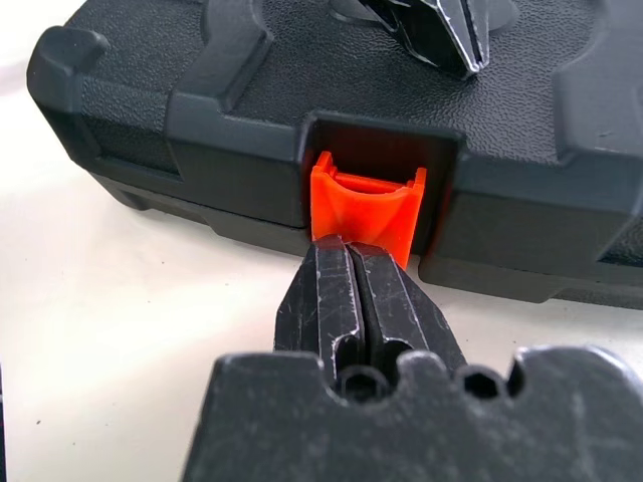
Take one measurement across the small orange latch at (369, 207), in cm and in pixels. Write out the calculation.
True size ~ 2.6 cm
Endpoints: (310, 194), (417, 218)
Size in the image = sqrt((417 - 310)**2 + (218 - 194)**2) = 110 px
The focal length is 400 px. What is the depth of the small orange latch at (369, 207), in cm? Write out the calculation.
Distance = focal length * true size / size in the image = 400 * 2.6 / 110 = 9.5 cm
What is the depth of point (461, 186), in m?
0.086
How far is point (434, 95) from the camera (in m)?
0.094
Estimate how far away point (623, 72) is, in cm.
9.2
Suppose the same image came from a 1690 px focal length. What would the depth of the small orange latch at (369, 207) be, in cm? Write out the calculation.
Distance = focal length * true size / size in the image = 1690 * 2.6 / 110 = 39.9 cm
